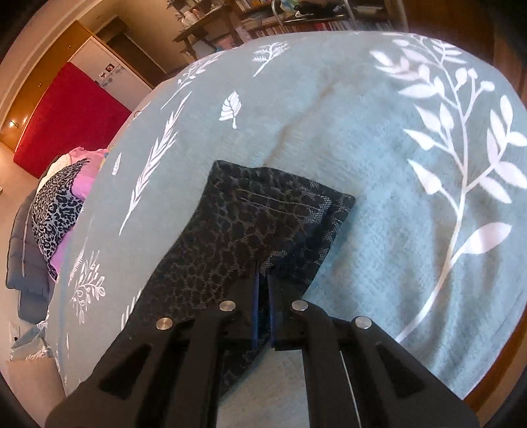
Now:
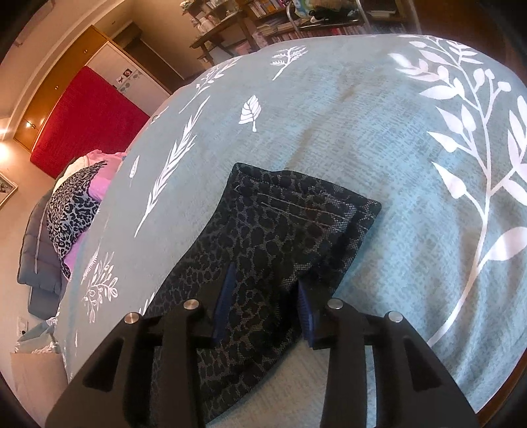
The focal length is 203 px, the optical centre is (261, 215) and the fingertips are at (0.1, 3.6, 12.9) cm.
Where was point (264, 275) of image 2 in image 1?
[247, 267]
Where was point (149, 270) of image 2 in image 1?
[134, 268]
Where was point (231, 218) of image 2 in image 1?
[212, 214]
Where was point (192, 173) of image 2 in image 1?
[173, 170]
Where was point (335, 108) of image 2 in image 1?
[314, 106]
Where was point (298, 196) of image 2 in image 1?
[277, 191]
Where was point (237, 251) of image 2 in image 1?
[219, 246]
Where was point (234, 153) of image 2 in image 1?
[214, 150]
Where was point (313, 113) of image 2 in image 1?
[292, 110]
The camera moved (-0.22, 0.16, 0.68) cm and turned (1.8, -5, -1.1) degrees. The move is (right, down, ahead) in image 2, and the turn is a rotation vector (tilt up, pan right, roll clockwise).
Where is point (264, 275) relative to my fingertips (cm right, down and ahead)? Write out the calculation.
In image 1: (247, 267)
Lens distortion: small
With the camera's turn undone = (247, 267) rotated by (-1.8, 5, 1.1) degrees = (264, 274)
Shift in y = 274 - 275 = -1 px, too small to triangulate
Estimated depth ≈ 12.7 cm
Right of the camera = (x - centre x) × depth / focal length = (264 - 261) × 12.7 / 203 = 0.2 cm
Down from the camera = (y - centre y) × depth / focal length = (275 - 215) × 12.7 / 203 = 3.8 cm
From the fingertips = (right, down, depth) - fingertips = (0.2, 3.8, 12.7) - (0.1, 3.6, 12.9) = (0.1, 0.2, -0.2) cm
Between the fingers? yes
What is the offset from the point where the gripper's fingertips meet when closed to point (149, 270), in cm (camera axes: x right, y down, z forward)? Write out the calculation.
In image 1: (134, 268)
Lens distortion: too large to triangulate
Estimated depth ≈ 24.9 cm
Right of the camera ≈ -15.9 cm
Down from the camera ≈ 7.8 cm
From the fingertips = (right, down, depth) - fingertips = (-15.9, 7.8, 24.9) - (0.1, 3.6, 12.9) = (-16.0, 4.2, 12.0) cm
Between the fingers? no
